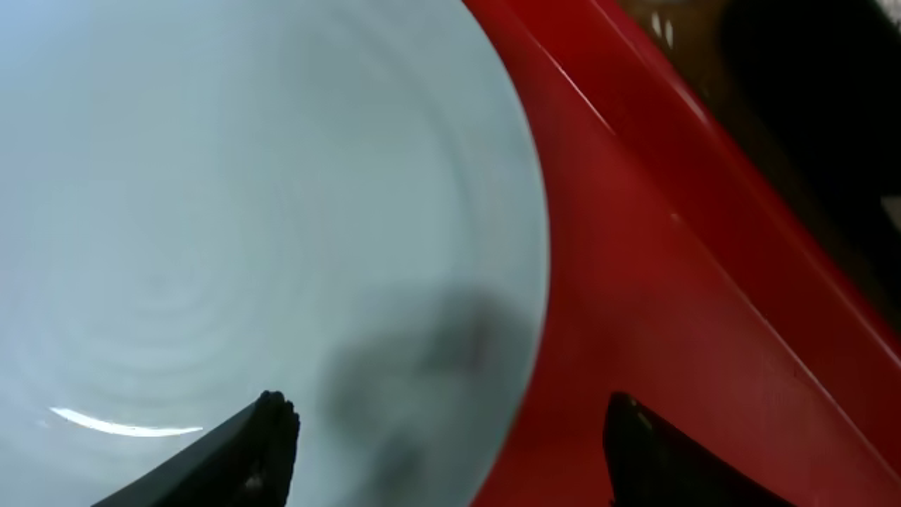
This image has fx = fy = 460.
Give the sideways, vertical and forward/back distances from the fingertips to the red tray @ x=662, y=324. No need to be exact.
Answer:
2 in right, 0 in up, 1 in forward.
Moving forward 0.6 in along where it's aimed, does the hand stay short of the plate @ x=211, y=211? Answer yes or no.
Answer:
Yes.
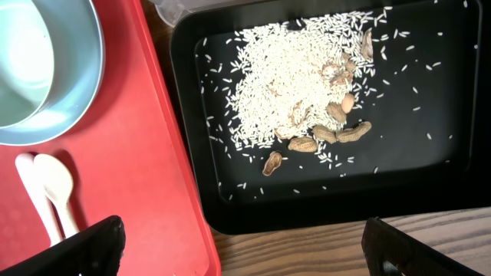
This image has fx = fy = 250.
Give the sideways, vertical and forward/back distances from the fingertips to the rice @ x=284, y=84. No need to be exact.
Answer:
1 in right, 1 in up, 6 in forward.
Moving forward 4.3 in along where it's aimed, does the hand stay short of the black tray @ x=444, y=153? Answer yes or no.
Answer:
Yes.
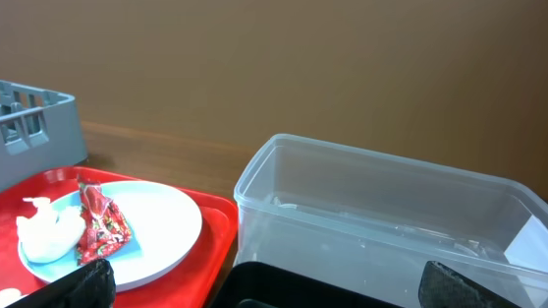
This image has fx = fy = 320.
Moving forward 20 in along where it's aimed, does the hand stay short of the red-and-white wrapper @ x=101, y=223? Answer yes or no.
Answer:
No.
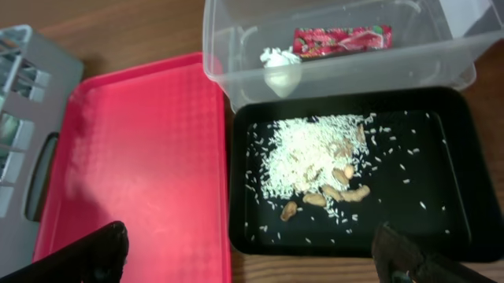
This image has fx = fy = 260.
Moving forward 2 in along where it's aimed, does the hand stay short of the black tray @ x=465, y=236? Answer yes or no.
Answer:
Yes.
